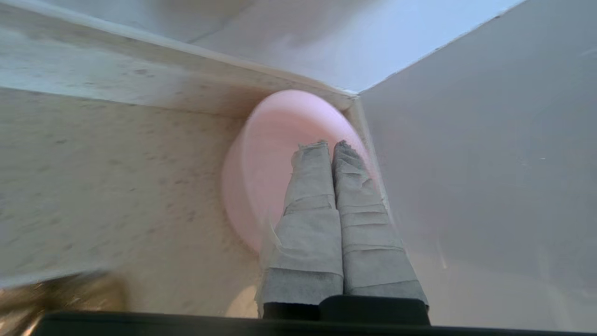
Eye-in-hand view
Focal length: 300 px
Camera distance of point (513,246) (cm)? Use a full sentence.
Answer: The scene depth at point (513,246) is 20.2 cm.
When you look at this photo, can you tell me which of the two, point (230,64) or point (59,241), is positioned farther away from the camera that took it? Use a full sentence.
Answer: Comparing point (59,241) and point (230,64), the more distant object is point (230,64).
Determine whether point (562,310) is positioned farther from the camera than point (95,62). Return a boolean.
Answer: true
